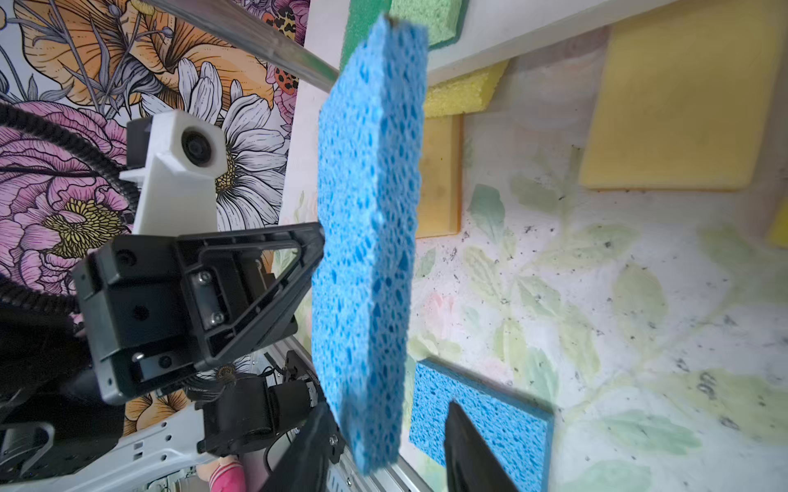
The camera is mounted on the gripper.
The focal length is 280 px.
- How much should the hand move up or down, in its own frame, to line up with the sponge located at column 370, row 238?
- 5.7 centimetres up
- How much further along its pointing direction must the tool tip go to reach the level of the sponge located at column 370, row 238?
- 1.2 centimetres
